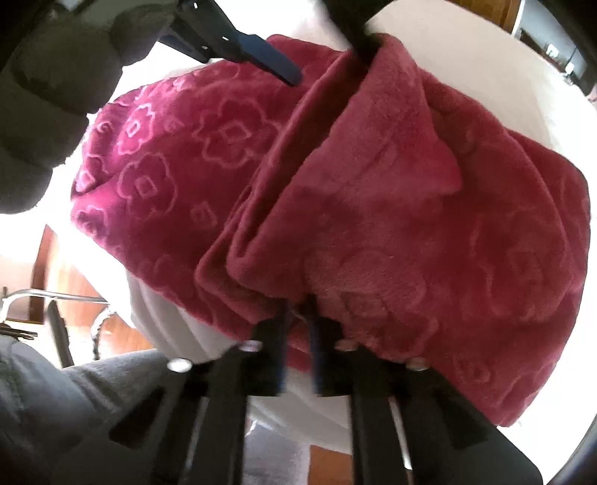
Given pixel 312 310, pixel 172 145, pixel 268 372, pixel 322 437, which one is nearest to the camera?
pixel 268 372

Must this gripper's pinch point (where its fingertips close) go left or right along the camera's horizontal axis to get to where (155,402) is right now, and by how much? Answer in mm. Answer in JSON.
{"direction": "left", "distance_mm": 45}

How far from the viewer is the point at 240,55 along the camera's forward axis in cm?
7.0

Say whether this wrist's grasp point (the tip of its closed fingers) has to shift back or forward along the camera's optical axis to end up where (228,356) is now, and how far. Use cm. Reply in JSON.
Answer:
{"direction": "back", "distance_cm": 5.5}

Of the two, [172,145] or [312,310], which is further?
[172,145]

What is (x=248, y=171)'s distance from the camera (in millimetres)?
165

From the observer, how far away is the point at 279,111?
0.163 meters

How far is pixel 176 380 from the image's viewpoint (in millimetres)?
60

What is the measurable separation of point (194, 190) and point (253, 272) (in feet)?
0.324

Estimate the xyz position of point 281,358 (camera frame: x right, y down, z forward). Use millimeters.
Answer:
(-5, 40, 78)

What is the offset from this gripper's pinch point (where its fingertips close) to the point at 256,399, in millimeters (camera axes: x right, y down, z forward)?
(-33, 87, 30)

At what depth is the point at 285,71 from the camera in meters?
0.086

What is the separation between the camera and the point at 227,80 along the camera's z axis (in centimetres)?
17.7

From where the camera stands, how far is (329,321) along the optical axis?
98 millimetres

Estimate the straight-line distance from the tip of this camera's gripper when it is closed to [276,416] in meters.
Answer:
0.107

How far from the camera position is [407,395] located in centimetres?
5.6

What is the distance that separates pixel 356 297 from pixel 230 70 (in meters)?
0.234

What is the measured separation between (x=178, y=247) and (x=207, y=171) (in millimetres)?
64

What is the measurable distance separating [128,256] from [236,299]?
0.126m

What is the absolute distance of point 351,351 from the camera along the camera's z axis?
7.8 cm

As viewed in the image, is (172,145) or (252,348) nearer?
(252,348)

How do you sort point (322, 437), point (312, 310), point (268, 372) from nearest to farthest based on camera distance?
1. point (268, 372)
2. point (312, 310)
3. point (322, 437)

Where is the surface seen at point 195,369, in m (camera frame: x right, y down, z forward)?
(-0.036, 0.043, 0.069)

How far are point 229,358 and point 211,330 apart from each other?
4.12 inches

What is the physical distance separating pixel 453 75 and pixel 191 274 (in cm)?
31.8

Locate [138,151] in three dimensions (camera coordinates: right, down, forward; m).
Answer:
(-0.175, -0.106, 0.201)
